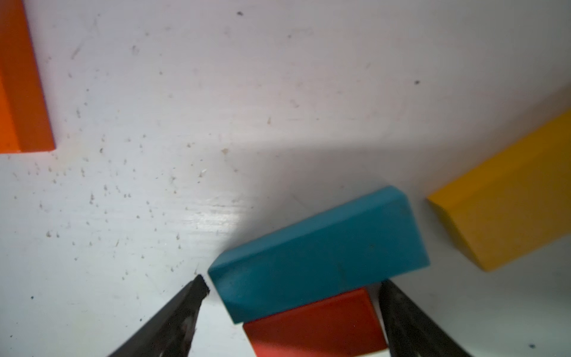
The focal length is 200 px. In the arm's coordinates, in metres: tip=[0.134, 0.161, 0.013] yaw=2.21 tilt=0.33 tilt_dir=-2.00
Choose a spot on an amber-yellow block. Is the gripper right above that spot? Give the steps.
Amber-yellow block: at (504, 208)
Spot straight below the gripper: (285, 291)
Error right in the picture ~ 0.079 m
Error up in the picture ~ 0.045 m
Picture right, in the arm's axes = (cos(yaw), sin(yaw)) = (cos(2.21), sin(2.21)) = (-0.597, 0.803)
Picture up, in the arm's axes = (-sin(yaw), cos(yaw)) = (-0.803, -0.597)
Move = error right * picture right + error up * picture up = 0.079 * (-0.597, 0.803) + 0.045 * (-0.803, -0.597) = (-0.083, 0.037) m
New position = tip + move = (0.134, 0.161) + (-0.083, 0.037) = (0.051, 0.198) m
Distance to move = sqrt((-0.083)**2 + 0.037**2) = 0.091 m
Lined up (within 0.02 m)? 0.091 >= 0.02, so no
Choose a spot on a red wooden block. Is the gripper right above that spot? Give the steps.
Red wooden block: at (334, 327)
Spot straight below the gripper: (285, 291)
Error right in the picture ~ 0.023 m
Error up in the picture ~ -0.007 m
Picture right, in the arm's axes = (cos(yaw), sin(yaw)) = (cos(2.21), sin(2.21)) = (-0.597, 0.803)
Picture up, in the arm's axes = (-sin(yaw), cos(yaw)) = (-0.803, -0.597)
Move = error right * picture right + error up * picture up = 0.023 * (-0.597, 0.803) + (-0.007) * (-0.803, -0.597) = (-0.008, 0.023) m
New position = tip + move = (0.134, 0.161) + (-0.008, 0.023) = (0.126, 0.184) m
Distance to move = sqrt((-0.008)**2 + 0.023**2) = 0.024 m
Lined up (within 0.02 m)? 0.024 >= 0.02, so no
